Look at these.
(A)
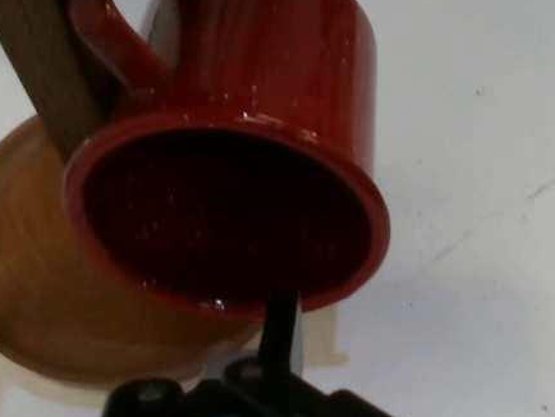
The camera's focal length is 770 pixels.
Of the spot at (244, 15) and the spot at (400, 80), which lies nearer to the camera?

the spot at (244, 15)

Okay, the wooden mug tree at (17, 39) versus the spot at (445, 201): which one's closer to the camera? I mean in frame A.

the wooden mug tree at (17, 39)

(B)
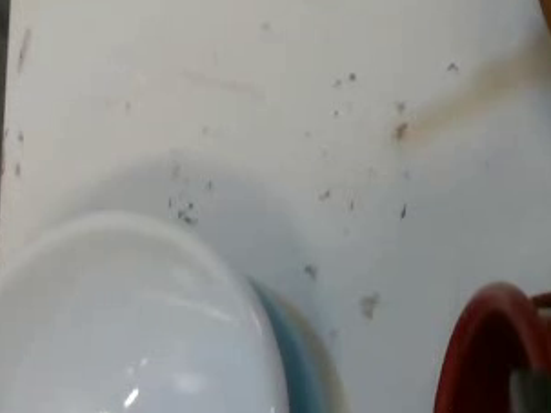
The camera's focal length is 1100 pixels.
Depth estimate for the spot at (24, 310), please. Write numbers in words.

thirty-seven centimetres

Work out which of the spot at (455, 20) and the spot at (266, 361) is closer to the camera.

the spot at (266, 361)

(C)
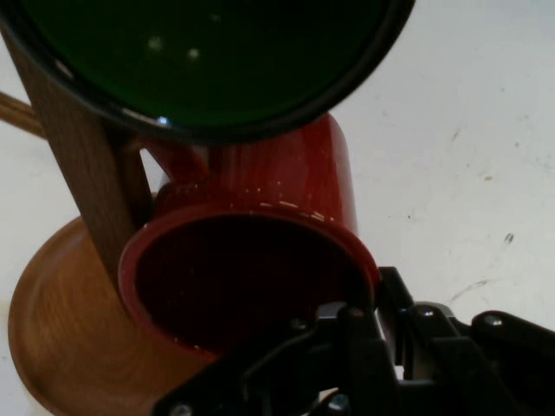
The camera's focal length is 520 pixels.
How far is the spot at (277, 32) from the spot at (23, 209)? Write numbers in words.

twenty-eight centimetres

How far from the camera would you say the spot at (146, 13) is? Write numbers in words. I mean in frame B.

forty-six centimetres

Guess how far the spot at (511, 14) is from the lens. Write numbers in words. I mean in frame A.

thirty-nine centimetres

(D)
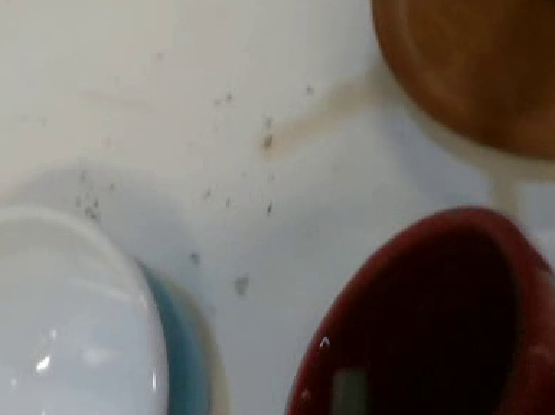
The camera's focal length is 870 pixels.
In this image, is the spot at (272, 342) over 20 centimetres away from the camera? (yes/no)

yes

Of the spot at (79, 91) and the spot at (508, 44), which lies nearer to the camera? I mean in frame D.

the spot at (508, 44)

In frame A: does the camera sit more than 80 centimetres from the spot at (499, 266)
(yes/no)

no

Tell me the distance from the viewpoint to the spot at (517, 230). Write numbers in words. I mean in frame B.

thirty-four centimetres

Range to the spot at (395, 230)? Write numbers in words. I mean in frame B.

thirty-seven centimetres

